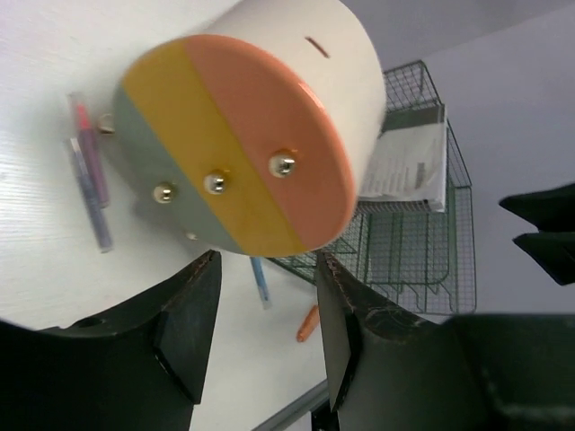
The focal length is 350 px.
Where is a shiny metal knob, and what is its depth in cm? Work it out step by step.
Pixel: (282, 163)
Edges: (269, 165), (295, 165)
Size in pixels = 295 - 269 = 26 px
Physical size ~ 2.1 cm
Distance = focal length * physical size / size in pixels = 350 * 2.1 / 26 = 28.3 cm
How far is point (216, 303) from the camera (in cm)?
14.3
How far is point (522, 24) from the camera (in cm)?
76.7
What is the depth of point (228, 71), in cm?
25.2
